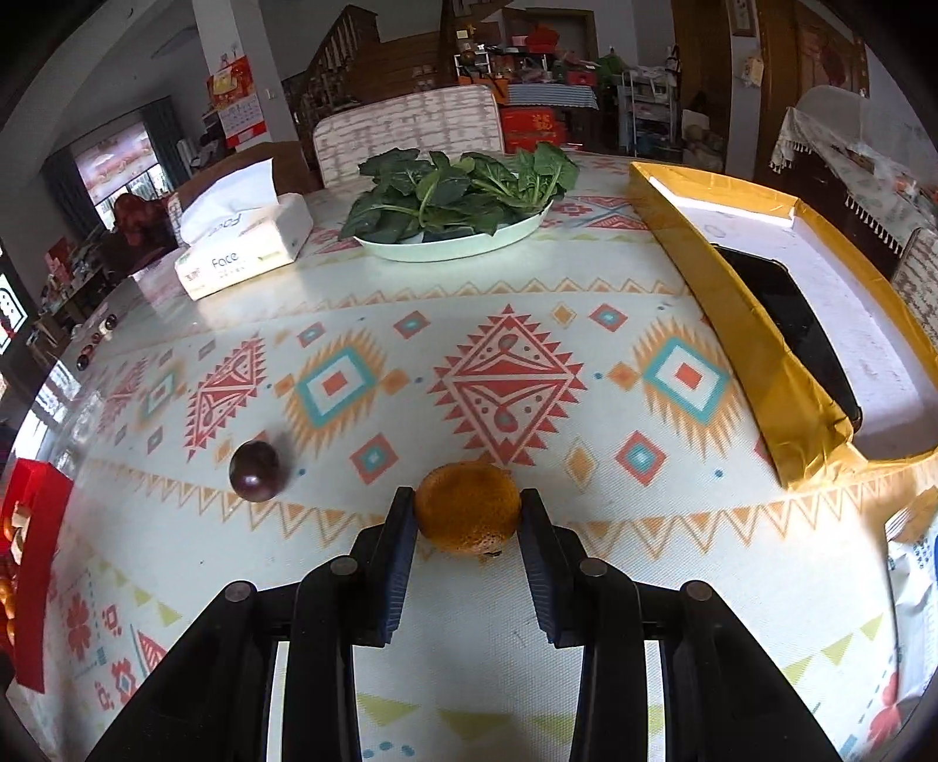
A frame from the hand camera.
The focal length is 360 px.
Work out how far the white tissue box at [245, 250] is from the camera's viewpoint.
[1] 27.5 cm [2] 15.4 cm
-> [1] 27.5 cm
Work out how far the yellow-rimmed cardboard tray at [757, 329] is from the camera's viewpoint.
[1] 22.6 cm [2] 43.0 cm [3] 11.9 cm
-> [3] 11.9 cm
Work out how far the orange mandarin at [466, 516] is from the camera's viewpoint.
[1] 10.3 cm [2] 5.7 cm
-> [1] 10.3 cm
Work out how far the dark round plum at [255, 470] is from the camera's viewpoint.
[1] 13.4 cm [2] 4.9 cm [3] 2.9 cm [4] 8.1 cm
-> [1] 13.4 cm
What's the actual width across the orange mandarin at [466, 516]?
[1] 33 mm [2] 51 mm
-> [1] 33 mm
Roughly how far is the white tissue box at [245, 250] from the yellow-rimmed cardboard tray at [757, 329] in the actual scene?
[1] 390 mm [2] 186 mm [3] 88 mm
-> [1] 390 mm
